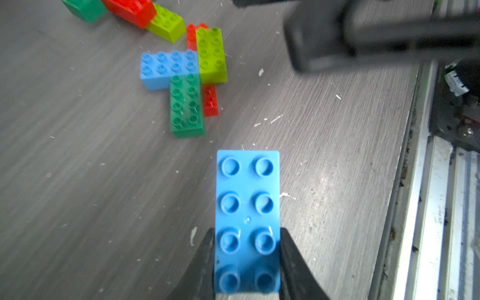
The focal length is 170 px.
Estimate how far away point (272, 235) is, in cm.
7.9
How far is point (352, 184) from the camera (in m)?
0.199
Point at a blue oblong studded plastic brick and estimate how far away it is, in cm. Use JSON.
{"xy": [248, 197], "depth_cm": 8.2}
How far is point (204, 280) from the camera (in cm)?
6.4
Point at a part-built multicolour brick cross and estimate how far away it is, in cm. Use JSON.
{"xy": [185, 104], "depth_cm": 18.2}
